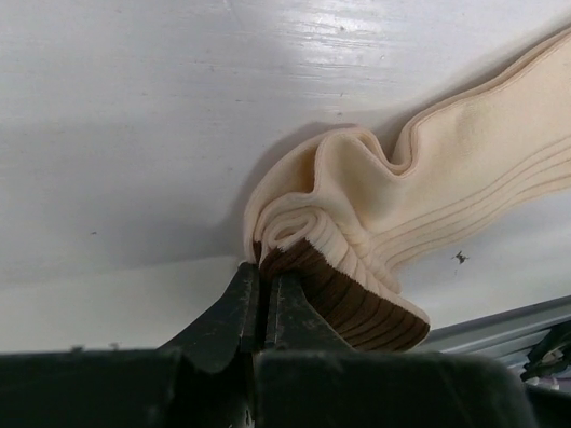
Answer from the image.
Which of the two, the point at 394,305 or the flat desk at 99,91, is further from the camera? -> The point at 394,305
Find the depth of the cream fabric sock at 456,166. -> 15.1 cm
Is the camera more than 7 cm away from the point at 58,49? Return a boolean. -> True
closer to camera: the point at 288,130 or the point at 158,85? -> The point at 158,85
